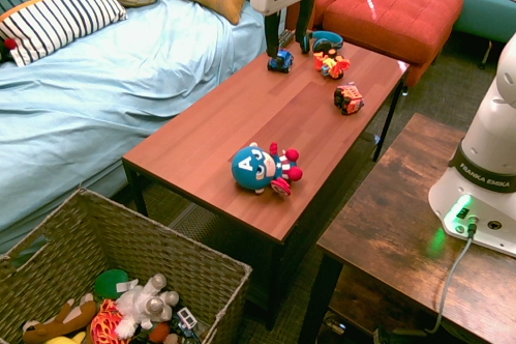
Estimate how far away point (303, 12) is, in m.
0.780
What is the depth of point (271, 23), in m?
0.714
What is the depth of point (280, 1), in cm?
67.7
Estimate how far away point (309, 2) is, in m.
0.765
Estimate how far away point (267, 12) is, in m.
0.665
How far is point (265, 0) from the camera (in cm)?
64.6
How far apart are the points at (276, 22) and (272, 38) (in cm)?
3.6
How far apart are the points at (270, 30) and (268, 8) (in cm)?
6.9
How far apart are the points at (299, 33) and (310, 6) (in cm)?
5.6
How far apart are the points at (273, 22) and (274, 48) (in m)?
0.053
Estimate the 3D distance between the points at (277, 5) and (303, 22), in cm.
12.7
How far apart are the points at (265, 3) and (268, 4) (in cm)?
0.7
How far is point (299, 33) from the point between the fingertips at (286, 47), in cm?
4.2
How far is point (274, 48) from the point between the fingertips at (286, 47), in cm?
5.5
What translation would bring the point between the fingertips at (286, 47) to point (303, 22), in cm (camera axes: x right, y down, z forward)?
3.2, -4.6, -0.8
